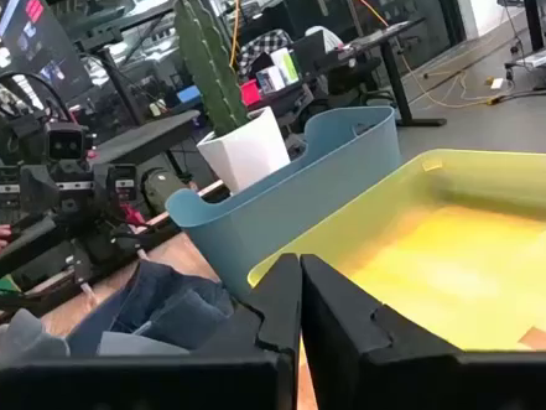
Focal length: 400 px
Input: Give the depth of the surface at 349,100 relative to the camera. (in metres)
Output: 4.26m
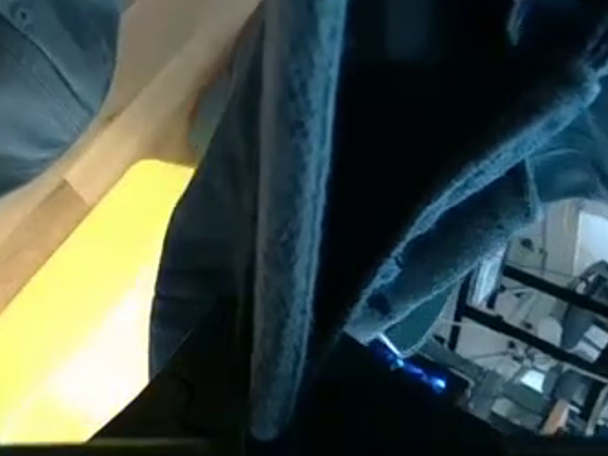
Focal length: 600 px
Input: Give the depth of the surface at 2,189 relative to the camera. (in metres)
Output: 0.27m
